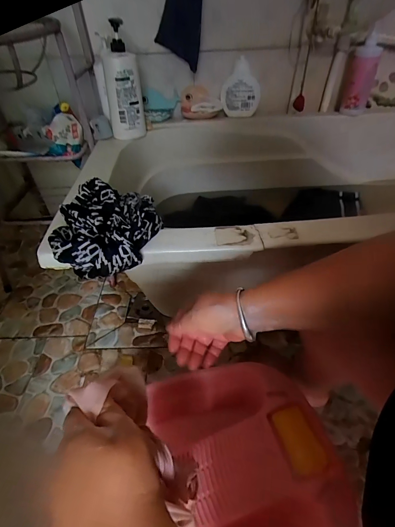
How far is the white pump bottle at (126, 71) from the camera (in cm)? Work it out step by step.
Edge pixels: (113, 17), (130, 140)
Actual size ≈ 34.7 cm
Size in pixels = sqrt((130 - 113)^2 + (140 - 17)^2) = 124 px
Focal length ≈ 300 px
Depth = focal length * actual size / size in pixels = 300 * 34.7 / 124 = 84.0 cm
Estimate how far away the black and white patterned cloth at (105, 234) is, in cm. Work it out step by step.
Edge pixels: (132, 192), (80, 278)
Actual size ≈ 17.2 cm
Size in pixels = sqrt((132 - 80)^2 + (278 - 192)^2) = 100 px
Depth = focal length * actual size / size in pixels = 300 * 17.2 / 100 = 51.6 cm
